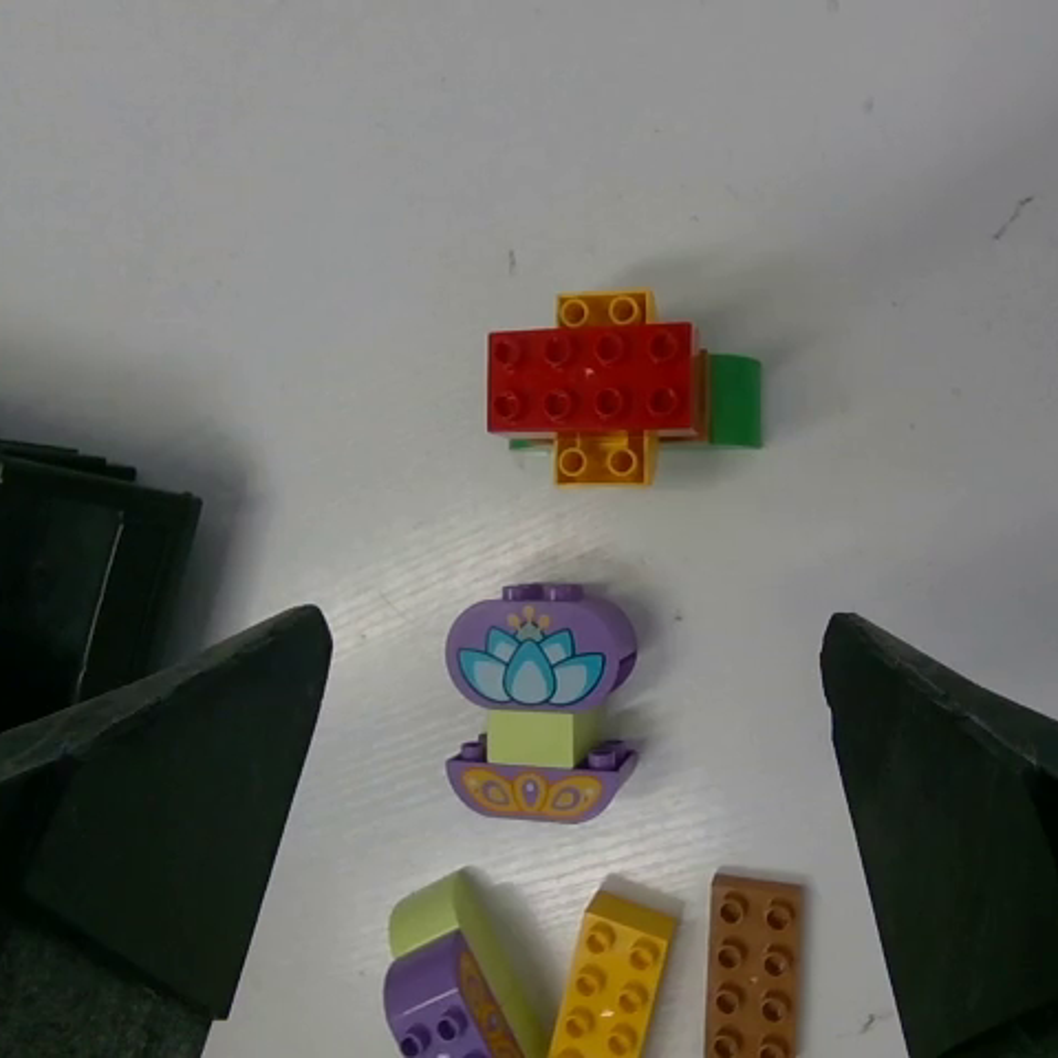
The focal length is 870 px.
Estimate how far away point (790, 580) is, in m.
0.311
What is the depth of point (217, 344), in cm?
37.1
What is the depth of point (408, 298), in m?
0.350
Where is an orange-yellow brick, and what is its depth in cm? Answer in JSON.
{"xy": [624, 937], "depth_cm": 30.8}
